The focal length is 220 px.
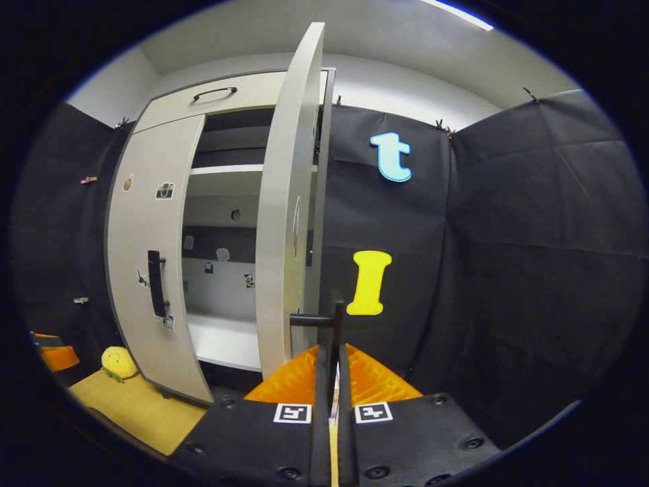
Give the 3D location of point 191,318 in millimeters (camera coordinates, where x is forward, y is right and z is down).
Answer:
(568, -433, 271)

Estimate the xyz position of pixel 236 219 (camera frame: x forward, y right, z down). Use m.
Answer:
(0.621, -0.268, -0.084)

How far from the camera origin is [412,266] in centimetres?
79.5

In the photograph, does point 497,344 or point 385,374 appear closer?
point 385,374

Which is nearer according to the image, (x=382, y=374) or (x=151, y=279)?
(x=382, y=374)

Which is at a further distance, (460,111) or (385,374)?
(460,111)

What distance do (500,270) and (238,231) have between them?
85.3cm

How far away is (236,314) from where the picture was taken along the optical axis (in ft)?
2.07

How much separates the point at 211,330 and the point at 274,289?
575 millimetres

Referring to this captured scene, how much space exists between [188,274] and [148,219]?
1.193 feet

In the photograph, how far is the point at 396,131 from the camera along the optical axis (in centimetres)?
81.6

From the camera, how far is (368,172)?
794mm

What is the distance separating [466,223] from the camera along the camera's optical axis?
2.356 feet

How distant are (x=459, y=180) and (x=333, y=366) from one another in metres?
0.97

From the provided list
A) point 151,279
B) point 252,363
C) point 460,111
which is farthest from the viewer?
point 460,111

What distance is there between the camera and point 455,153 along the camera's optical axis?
81.3cm

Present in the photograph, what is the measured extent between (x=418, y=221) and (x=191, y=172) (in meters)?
0.79

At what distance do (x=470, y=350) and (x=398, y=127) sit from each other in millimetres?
1095

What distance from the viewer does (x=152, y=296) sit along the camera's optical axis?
0.29m

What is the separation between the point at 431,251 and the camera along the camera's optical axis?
800mm

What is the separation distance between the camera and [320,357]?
10.8 cm

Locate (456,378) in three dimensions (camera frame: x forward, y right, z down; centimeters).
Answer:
(57.3, 51.9, 60.1)

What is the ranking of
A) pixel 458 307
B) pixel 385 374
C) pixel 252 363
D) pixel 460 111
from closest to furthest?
pixel 385 374, pixel 252 363, pixel 458 307, pixel 460 111
